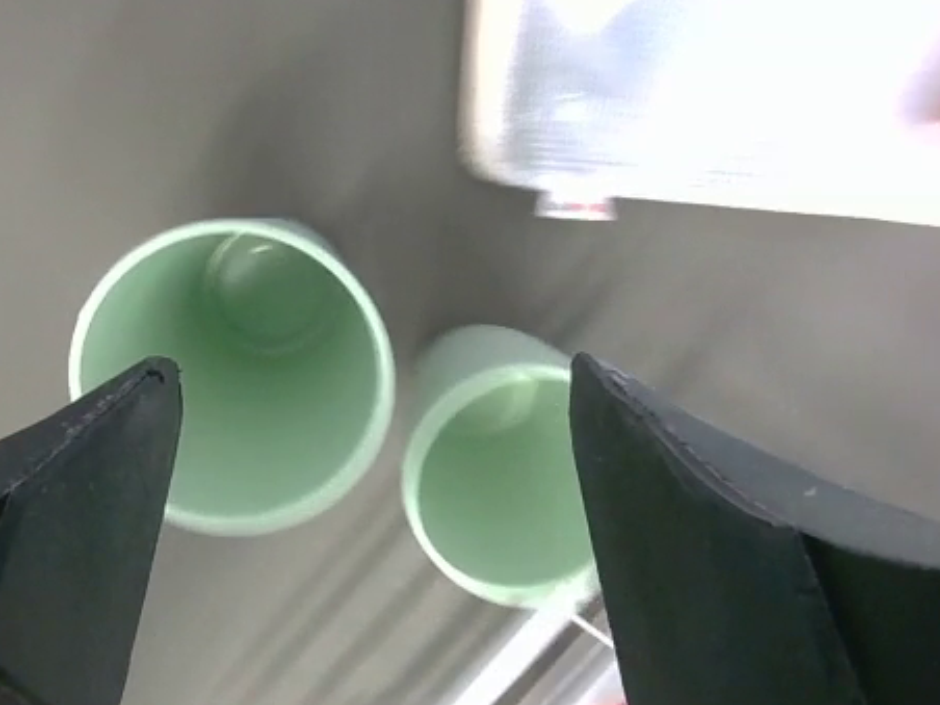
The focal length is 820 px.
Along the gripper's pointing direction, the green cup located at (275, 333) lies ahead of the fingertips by 5 in.
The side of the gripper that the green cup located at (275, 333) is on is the left.
